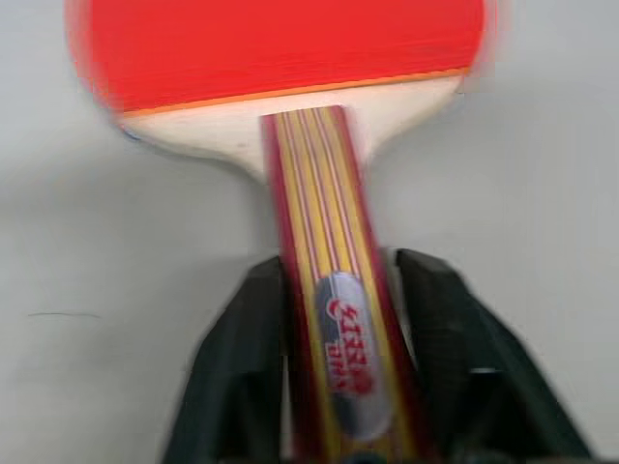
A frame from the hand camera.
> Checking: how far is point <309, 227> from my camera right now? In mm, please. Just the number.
88
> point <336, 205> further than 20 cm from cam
no
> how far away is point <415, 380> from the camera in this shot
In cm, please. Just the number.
8
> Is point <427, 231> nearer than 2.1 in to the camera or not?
no
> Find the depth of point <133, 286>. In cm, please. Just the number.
10
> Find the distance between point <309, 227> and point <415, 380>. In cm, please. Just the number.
4
